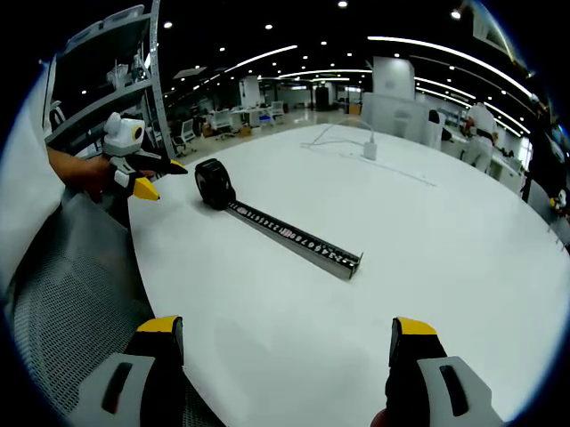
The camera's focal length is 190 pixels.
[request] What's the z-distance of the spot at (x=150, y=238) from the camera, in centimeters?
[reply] approx. 26.5 cm
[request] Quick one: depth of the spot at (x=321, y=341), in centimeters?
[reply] approx. 14.5 cm
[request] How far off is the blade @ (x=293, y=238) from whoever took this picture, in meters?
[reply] approx. 0.239 m
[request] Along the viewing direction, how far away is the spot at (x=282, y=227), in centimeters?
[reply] approx. 25.7 cm
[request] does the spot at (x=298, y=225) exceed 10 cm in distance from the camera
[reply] yep
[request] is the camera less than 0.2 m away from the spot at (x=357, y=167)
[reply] nope
